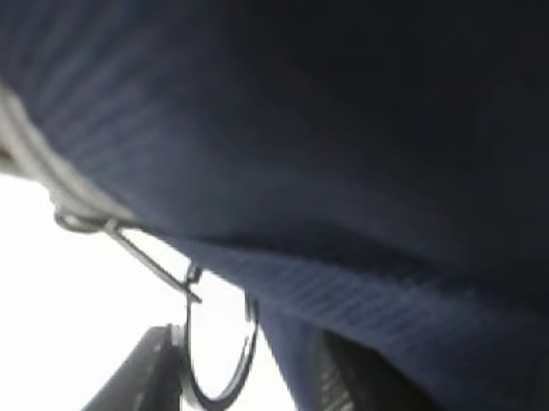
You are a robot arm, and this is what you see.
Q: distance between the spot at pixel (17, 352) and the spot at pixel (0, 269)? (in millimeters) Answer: 31mm
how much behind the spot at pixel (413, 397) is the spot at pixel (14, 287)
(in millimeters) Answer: 122mm
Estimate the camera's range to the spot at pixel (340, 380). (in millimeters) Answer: 95mm
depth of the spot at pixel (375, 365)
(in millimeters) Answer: 99mm
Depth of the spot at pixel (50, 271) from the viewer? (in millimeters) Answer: 212mm
